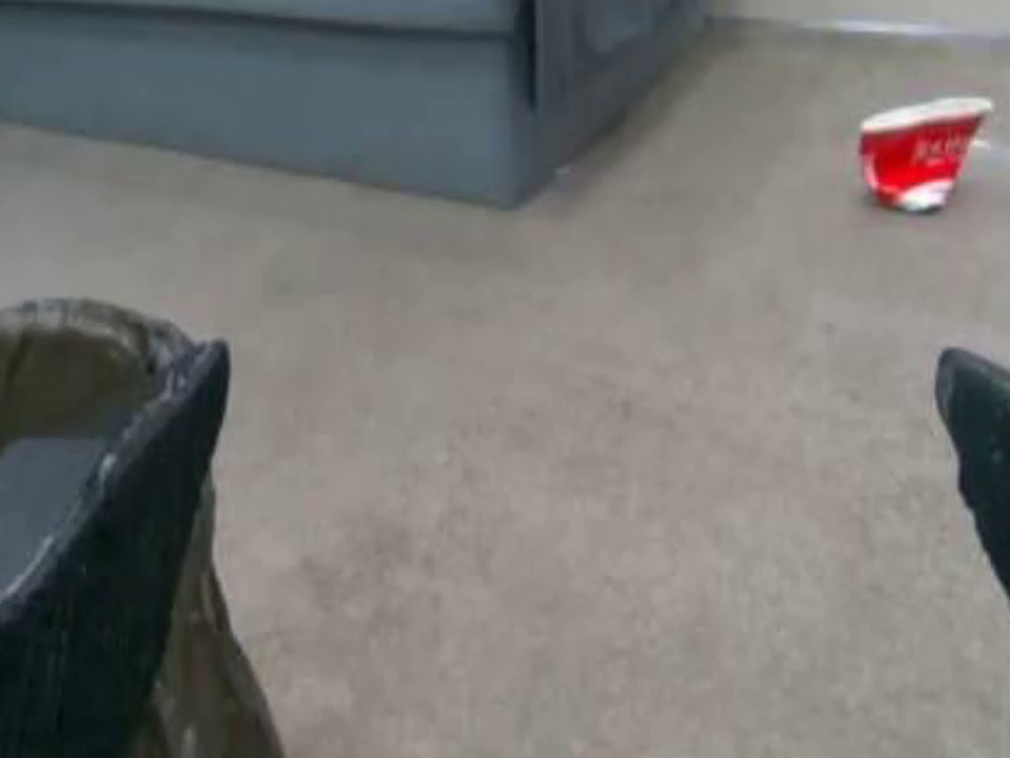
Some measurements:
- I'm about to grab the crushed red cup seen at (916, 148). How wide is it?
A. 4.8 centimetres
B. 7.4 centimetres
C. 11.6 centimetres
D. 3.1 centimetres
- C. 11.6 centimetres
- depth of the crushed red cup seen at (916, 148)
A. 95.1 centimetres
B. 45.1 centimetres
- A. 95.1 centimetres
